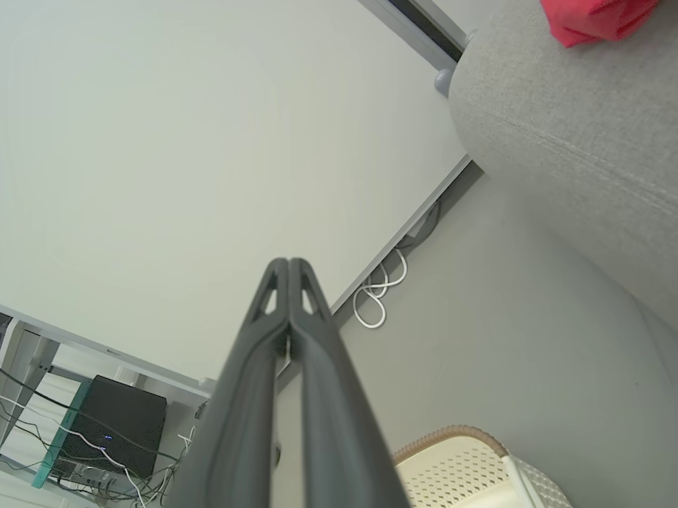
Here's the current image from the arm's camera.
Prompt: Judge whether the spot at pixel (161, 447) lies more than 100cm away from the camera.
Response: yes

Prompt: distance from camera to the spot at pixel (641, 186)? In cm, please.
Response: I'd estimate 20.5cm.

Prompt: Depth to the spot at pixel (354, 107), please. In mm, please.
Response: Depth: 670mm.

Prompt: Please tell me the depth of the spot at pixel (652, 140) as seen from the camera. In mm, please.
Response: Its depth is about 199mm.

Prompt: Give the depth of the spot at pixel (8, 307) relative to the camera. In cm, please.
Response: Approximately 72.8cm.

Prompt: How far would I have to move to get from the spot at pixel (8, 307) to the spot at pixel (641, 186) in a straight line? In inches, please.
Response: Close to 43.4in.

